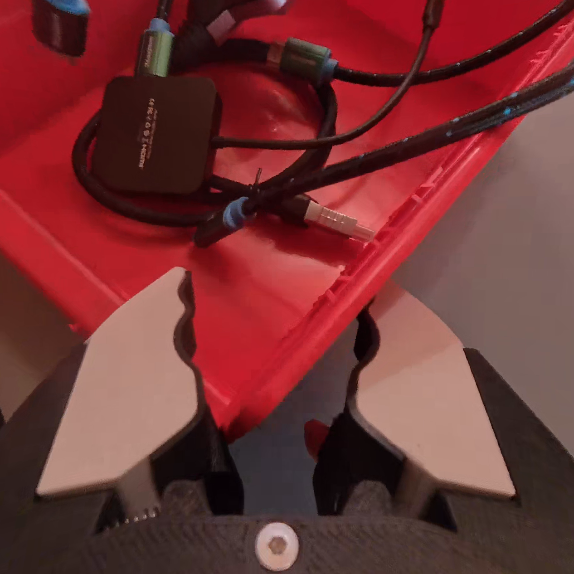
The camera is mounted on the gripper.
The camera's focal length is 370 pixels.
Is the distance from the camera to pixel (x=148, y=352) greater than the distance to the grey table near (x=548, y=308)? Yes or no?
no
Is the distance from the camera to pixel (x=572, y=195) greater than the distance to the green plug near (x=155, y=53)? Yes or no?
yes
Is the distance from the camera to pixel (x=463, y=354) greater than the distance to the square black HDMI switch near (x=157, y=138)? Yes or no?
no
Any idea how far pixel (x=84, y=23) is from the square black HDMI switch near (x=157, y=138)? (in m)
0.049 m
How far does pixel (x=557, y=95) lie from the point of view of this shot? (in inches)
3.5 in
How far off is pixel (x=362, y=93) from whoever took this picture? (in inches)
9.1 in
